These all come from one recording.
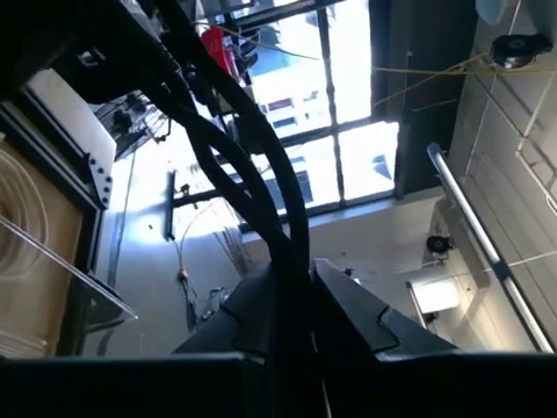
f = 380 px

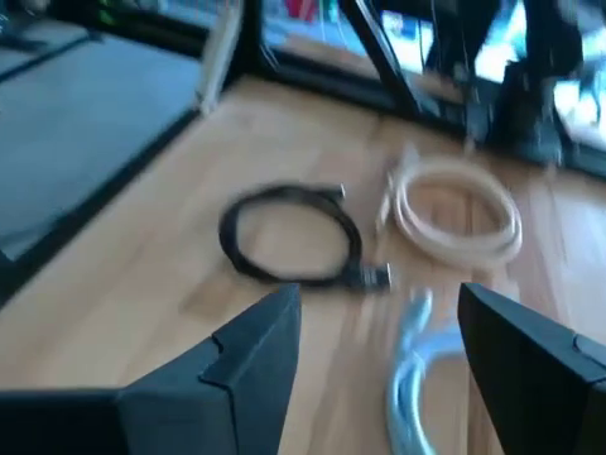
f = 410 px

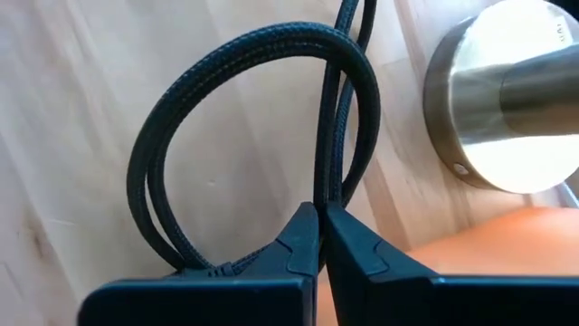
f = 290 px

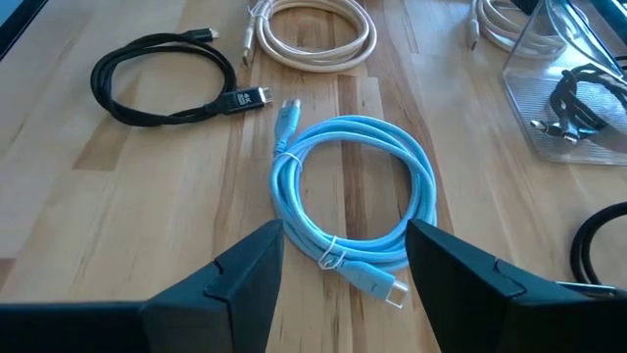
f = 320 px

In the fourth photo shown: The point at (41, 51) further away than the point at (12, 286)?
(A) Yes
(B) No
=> A
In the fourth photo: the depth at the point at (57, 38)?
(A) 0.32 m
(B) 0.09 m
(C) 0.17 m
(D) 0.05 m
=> A
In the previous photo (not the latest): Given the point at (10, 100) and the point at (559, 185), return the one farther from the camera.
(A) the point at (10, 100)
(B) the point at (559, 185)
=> B
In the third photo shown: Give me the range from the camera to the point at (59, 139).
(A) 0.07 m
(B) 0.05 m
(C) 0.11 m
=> C
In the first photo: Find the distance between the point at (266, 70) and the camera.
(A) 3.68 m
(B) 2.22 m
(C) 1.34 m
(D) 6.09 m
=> A
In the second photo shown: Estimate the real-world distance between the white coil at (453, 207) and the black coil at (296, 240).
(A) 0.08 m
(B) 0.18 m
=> B
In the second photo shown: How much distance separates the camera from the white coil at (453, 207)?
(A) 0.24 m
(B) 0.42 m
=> B
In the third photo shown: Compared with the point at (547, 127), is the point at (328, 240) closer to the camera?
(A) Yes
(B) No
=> A
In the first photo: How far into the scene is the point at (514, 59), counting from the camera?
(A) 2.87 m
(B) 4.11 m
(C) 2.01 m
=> A
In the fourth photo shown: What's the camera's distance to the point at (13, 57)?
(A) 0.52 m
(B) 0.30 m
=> B
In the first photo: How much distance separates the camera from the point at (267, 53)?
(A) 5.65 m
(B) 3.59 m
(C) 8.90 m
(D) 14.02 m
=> B
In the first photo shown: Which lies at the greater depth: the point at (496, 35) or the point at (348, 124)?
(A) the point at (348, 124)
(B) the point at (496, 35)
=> A
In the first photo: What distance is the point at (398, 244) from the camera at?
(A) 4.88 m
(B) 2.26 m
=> A
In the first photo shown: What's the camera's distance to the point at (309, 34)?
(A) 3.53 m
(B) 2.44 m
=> A
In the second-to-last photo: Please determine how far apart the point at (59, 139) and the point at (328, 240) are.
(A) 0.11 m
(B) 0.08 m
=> A
